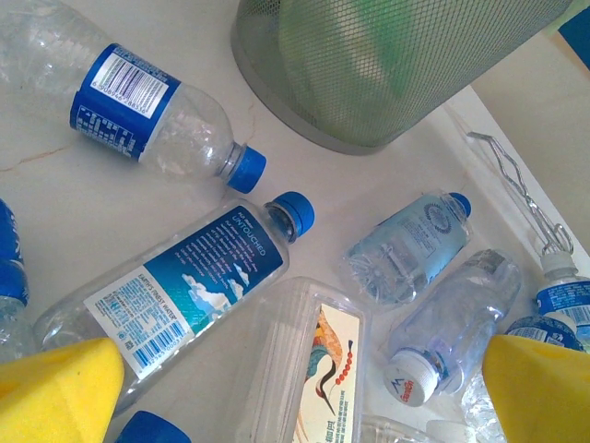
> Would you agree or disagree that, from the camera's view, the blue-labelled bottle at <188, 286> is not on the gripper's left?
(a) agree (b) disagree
b
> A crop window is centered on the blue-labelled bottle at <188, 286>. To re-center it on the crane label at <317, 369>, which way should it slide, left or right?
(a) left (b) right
b
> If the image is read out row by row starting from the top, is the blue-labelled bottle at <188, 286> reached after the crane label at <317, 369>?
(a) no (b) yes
a
